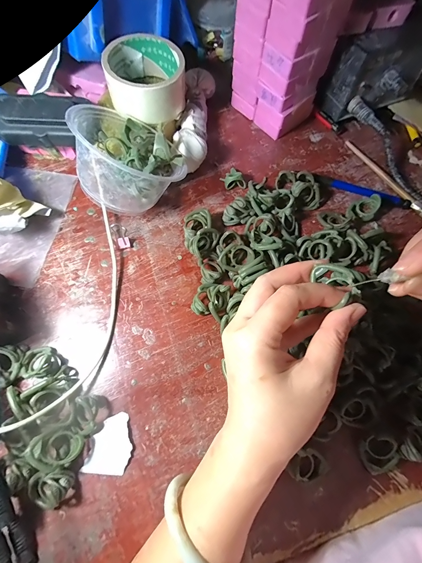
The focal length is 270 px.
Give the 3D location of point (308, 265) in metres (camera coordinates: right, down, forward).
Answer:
(0.074, -0.012, 0.202)

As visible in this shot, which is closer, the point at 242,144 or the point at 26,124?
the point at 26,124

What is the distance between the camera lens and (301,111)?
359 millimetres

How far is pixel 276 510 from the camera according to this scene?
0.226m

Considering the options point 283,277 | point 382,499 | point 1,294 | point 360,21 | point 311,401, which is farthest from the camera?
point 360,21

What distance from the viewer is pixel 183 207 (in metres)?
0.325

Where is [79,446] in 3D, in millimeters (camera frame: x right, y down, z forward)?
(-112, 140, 226)

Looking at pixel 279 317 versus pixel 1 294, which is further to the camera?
pixel 1 294

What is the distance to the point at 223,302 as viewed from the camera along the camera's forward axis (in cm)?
27.8

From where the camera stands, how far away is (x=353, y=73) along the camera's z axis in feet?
1.019

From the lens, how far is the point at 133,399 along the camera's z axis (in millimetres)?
252

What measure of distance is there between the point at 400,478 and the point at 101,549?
0.259 metres

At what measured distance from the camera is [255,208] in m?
0.305

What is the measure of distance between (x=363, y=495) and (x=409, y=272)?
20.5 cm

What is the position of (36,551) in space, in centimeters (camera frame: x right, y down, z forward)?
(-14.0, 21.6, 21.3)

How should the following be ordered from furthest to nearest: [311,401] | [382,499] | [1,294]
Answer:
1. [1,294]
2. [382,499]
3. [311,401]

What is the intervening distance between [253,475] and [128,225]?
269 millimetres

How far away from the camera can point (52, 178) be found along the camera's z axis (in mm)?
332

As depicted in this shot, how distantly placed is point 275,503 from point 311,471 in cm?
4.0

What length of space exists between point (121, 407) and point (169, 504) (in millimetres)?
98

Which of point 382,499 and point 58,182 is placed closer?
point 382,499

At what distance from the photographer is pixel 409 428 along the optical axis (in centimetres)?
23.7

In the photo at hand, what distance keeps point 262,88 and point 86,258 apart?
0.964 feet
